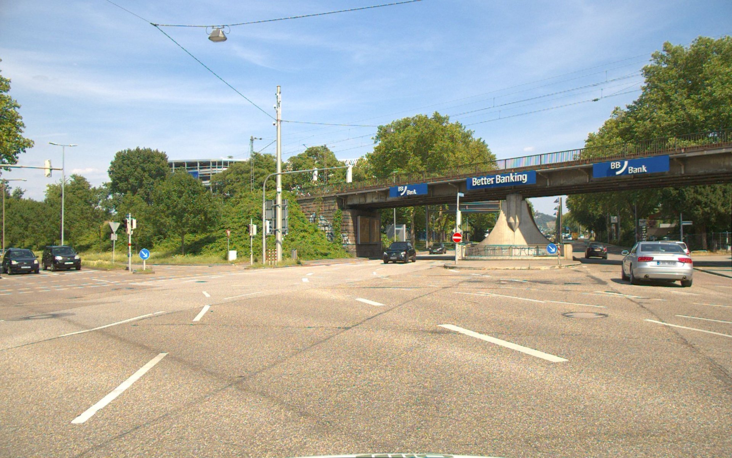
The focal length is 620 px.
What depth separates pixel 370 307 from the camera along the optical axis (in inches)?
466

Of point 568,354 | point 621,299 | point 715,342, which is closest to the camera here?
point 568,354

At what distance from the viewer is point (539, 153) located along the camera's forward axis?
4407 cm

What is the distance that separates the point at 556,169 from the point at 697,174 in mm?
8905

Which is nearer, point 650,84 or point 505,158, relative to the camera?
point 505,158

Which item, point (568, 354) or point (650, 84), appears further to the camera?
point (650, 84)

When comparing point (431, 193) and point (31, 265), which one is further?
point (431, 193)

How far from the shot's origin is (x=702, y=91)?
70964mm

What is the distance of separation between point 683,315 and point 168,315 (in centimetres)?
914

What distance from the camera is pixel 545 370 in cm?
640

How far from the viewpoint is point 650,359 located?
686 cm

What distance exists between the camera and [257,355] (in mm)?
7424

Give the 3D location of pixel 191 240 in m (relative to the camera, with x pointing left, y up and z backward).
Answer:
(20.94, -1.64, -71.42)

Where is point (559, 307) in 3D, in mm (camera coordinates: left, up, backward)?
(-3526, -1461, -11558)

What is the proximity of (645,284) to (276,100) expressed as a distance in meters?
33.3

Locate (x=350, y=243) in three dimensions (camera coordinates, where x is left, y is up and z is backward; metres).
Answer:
(2.20, -1.78, -62.62)

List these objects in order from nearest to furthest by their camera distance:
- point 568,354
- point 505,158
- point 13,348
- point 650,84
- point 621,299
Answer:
point 568,354
point 13,348
point 621,299
point 505,158
point 650,84

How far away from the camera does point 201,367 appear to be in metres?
6.86

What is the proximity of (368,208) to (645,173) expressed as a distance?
126ft

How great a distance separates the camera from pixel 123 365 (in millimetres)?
7074

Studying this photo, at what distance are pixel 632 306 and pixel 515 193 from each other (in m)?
35.4

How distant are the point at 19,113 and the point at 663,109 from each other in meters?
64.7

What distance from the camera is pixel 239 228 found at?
6543 cm
